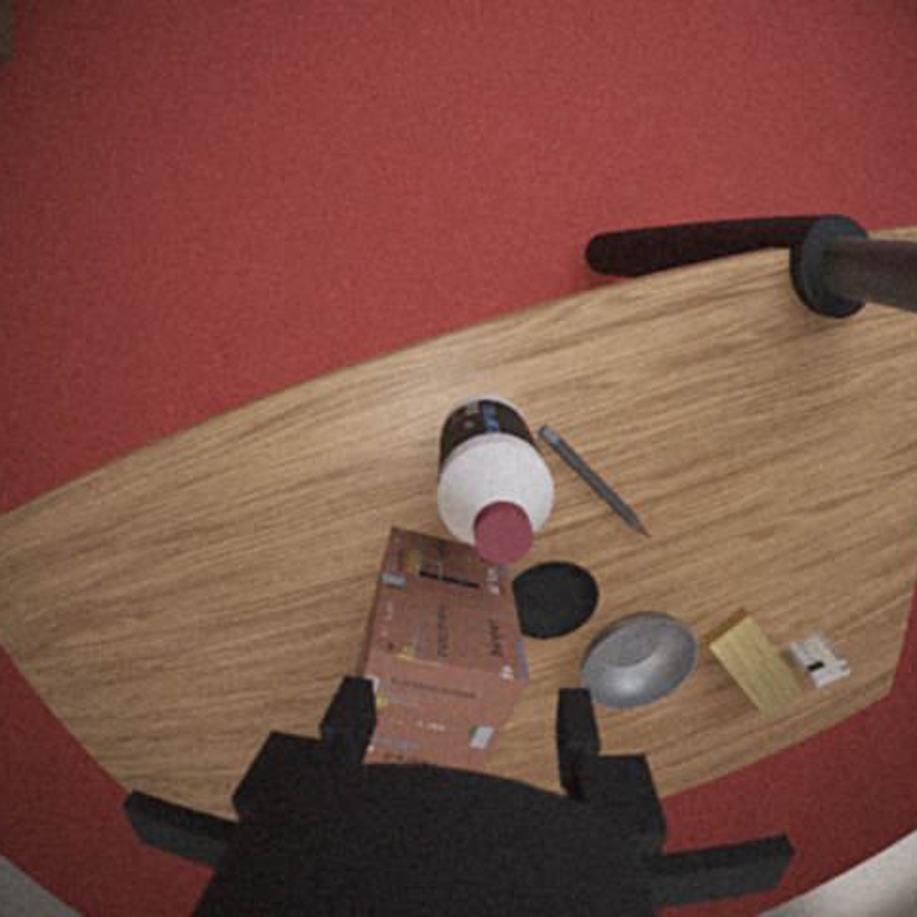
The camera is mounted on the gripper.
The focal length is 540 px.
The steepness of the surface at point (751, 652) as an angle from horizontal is 20 deg.
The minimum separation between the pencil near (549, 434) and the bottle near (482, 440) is 0.7 cm.
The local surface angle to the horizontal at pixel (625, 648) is 0 deg.
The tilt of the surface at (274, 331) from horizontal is 0 deg.
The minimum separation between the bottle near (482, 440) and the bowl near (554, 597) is 7.9 cm.
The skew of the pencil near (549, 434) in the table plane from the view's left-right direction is 44 deg.
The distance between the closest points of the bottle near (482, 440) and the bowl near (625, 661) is 16.5 cm.
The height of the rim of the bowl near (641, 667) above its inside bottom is 3.6 cm.
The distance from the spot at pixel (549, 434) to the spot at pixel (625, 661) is 25.9 cm.
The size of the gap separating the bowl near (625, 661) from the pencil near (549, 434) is 6.8 cm.
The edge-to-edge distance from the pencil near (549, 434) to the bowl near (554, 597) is 5.2 cm.
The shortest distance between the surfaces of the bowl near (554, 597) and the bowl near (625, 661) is 1.4 cm.
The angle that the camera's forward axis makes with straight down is 21 deg.
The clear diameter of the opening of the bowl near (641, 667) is 11.1 cm.
